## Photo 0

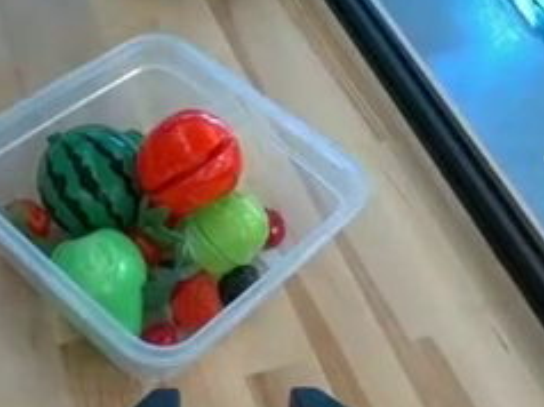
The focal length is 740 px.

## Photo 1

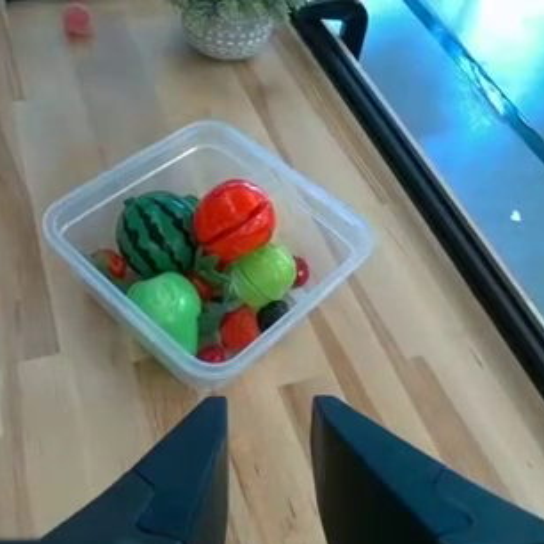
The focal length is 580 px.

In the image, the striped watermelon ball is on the left.
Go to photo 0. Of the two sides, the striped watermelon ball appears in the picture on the left.
